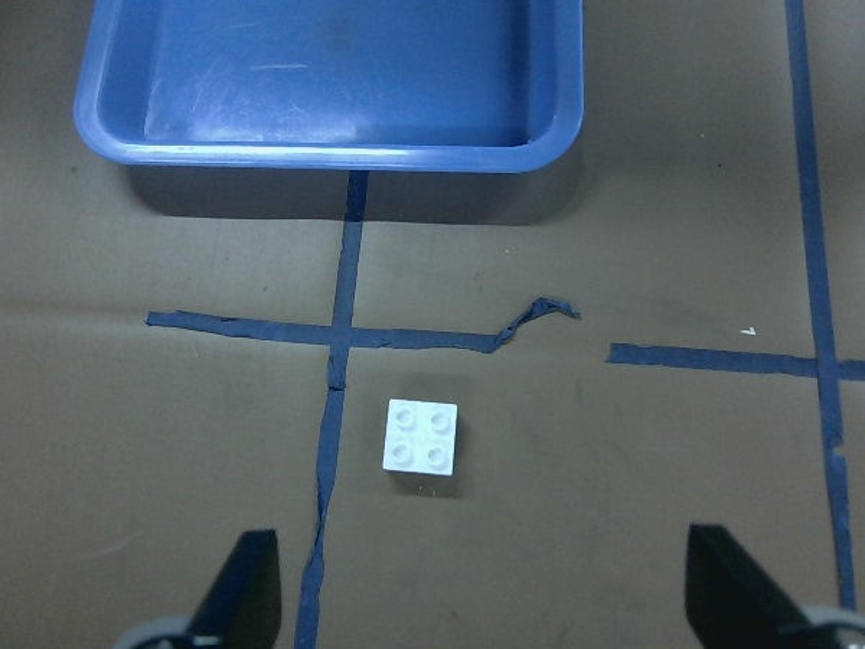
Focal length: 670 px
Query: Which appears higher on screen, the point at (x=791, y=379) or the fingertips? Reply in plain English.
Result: In the frame, the point at (x=791, y=379) appears higher than the fingertips.
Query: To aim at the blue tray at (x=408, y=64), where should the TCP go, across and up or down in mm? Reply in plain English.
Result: 25mm left and 167mm up, roughly.
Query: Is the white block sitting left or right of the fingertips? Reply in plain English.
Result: Left for the white block.
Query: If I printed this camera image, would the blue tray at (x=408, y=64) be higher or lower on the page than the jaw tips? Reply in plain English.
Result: In the camera image, the blue tray at (x=408, y=64) appears higher than the jaw tips.
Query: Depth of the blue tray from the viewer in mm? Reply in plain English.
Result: About 379mm from the camera.
